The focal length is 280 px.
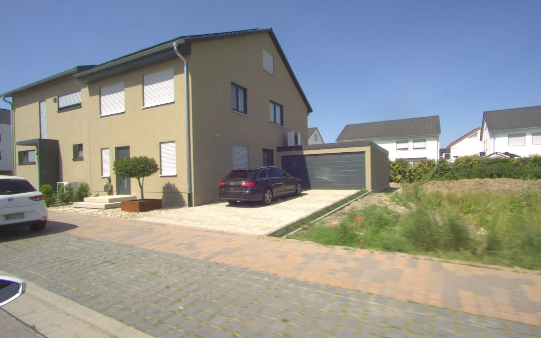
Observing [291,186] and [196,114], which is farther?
[291,186]

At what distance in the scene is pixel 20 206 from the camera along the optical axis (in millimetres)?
6562

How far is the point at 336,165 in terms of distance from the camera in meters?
15.5

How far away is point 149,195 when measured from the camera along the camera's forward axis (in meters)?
12.0

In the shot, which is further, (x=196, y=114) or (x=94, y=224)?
(x=196, y=114)

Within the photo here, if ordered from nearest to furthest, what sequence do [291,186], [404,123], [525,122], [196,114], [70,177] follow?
[196,114], [291,186], [70,177], [525,122], [404,123]

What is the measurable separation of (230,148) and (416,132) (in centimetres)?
3464

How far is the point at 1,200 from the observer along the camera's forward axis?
629 cm

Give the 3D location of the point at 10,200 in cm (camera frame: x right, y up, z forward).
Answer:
(-577, -57, 613)

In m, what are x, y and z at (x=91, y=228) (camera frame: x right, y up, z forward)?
(-4.79, -1.39, 7.39)

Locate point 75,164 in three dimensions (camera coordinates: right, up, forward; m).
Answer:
(-10.37, 0.50, 14.72)

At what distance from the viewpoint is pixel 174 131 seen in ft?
36.9

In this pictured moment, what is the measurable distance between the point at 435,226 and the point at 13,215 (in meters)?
8.85

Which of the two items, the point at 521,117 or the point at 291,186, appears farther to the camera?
the point at 521,117

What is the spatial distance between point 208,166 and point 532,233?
9.96m

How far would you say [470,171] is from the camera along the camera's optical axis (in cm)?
2499

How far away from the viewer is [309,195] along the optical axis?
13.2m

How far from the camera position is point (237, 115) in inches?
530

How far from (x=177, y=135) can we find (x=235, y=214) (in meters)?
4.43

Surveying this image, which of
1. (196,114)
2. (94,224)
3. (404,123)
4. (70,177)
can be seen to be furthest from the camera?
(404,123)

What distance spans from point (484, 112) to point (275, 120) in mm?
38074

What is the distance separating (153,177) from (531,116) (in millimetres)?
44502

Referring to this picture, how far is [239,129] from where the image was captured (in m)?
13.6
